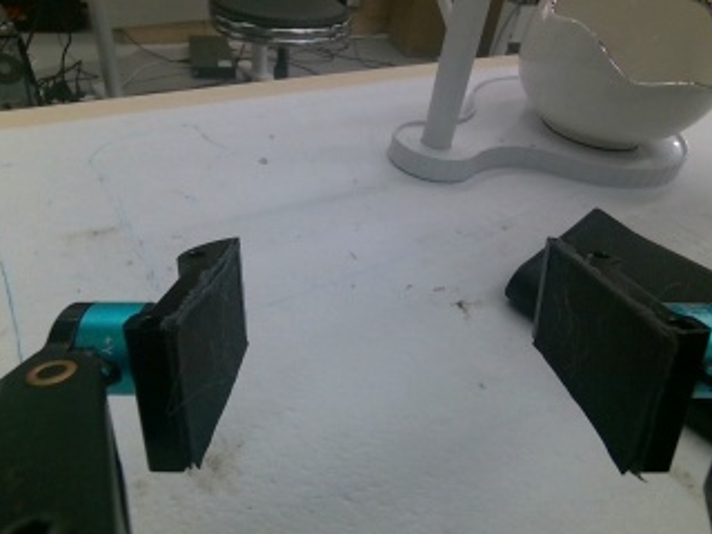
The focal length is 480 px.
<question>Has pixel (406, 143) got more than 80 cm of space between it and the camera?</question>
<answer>no</answer>
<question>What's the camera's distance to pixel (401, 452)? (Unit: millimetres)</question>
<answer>Its depth is about 160 mm.</answer>
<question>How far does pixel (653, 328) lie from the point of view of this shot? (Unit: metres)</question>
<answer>Close to 0.074 m.</answer>
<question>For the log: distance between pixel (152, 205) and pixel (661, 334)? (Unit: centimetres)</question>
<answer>The distance is about 23.4 cm.</answer>
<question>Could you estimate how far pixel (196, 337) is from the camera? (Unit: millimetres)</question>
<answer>About 79 mm from the camera.</answer>
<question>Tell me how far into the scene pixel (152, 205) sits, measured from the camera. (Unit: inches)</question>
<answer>Somewhere near 9.7 in.</answer>
